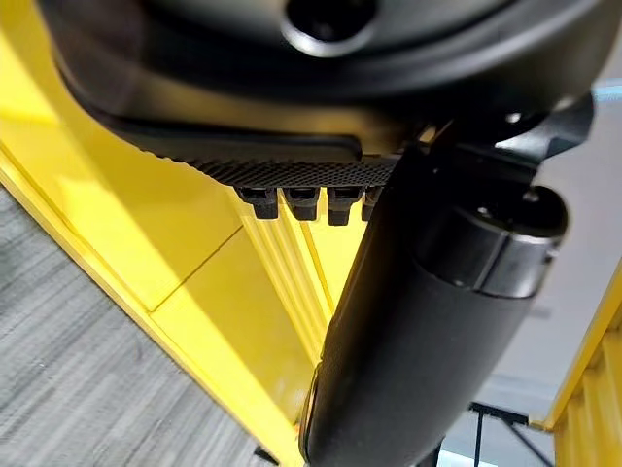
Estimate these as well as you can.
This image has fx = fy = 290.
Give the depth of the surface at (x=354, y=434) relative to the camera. Estimated at 0.078 m.
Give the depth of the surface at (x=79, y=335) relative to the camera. Estimated at 0.597 m.
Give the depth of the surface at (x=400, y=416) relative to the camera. Estimated at 0.072 m.
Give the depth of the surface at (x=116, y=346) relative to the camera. Estimated at 0.662 m.
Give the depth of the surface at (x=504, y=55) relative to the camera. Estimated at 0.040 m.
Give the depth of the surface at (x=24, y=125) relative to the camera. Estimated at 0.365 m.
